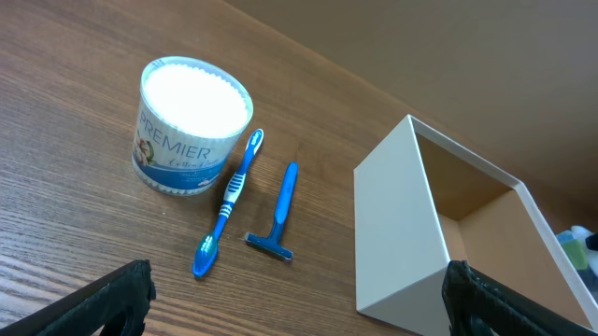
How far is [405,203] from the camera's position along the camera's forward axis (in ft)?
0.872

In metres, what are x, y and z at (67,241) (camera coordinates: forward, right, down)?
(0.194, -0.150, 0.047)

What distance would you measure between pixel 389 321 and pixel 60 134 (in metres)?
0.315

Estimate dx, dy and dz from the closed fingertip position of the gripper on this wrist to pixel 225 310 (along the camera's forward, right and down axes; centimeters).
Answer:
(11.9, -5.2, 6.7)

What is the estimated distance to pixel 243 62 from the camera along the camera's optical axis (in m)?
0.432

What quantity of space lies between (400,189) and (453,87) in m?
0.445

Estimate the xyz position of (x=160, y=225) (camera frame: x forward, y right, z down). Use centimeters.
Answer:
(22.9, -10.6, 4.3)

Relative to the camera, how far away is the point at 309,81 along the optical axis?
0.495m

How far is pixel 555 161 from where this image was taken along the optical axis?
2.411 feet

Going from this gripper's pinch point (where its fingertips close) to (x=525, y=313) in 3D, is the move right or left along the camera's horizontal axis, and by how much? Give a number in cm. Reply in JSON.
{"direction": "right", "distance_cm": 4.8}

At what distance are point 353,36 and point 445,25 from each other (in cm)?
16.2

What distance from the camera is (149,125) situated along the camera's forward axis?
7.96 inches

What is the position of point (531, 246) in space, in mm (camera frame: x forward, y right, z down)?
(329, 254, 86)

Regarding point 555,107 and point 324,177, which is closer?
point 324,177

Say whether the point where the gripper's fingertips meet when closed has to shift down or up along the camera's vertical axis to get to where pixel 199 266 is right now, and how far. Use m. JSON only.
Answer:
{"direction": "down", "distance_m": 0.037}

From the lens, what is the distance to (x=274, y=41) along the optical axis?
1.717ft

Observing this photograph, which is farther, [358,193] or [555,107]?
[555,107]

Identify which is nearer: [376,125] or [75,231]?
[75,231]

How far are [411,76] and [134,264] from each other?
626 millimetres

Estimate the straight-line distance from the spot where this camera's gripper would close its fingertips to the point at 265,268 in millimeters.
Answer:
164

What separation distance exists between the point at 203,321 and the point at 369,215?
0.604 ft

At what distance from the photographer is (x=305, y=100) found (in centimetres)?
45.0

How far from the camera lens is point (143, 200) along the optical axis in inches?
9.25

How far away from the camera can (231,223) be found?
10.24 inches

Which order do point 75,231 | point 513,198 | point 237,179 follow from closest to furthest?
point 75,231, point 237,179, point 513,198

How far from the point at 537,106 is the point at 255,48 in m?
0.601

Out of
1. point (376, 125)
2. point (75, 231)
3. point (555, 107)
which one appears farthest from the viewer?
point (555, 107)
